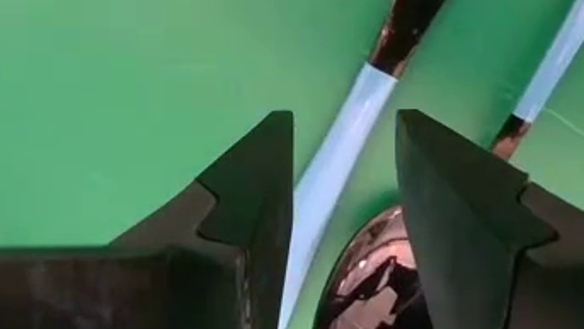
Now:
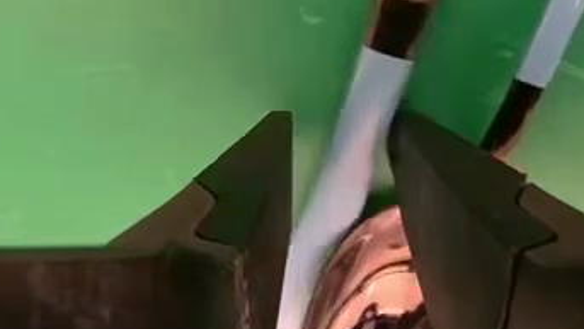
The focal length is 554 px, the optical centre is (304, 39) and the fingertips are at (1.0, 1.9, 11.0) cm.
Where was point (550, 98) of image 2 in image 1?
[534, 131]
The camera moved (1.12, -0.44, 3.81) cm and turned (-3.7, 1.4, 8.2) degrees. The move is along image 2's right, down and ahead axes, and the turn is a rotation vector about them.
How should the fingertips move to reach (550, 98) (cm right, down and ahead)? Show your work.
In image 1: (534, 131)
Lens distortion: small
Corrected for the turn = (534, 131) rotated by (3.7, -1.4, -8.2) degrees = (525, 62)
Parallax in y = 62 − 98 = -36 px
Pixels from centre = 62 − 39 = 23 px
Depth = (focal length × move down − pixels from centre × move ahead) ÷ parallax = (554 × (-0.44) − 23 × 3.81) ÷ (-36) = (-243.76 − 87.63) ÷ (-36) = -331.39 ÷ (-36) = 9.2 cm
Right of the camera = (x − centre x) × depth ÷ focal length = (550 − 304) × 9.2 ÷ 554 = 4.1 cm
Down from the camera = (y − centre y) × depth ÷ focal length = (98 − 39) × 9.2 ÷ 554 = 1.0 cm
From the fingertips = (right, down, depth) − fingertips = (4.1, 1.0, 9.2) − (1.0, 1.9, 11.0) = (3.1, -0.9, -1.8) cm
If I closed now, would that point be between the fingertips? maybe
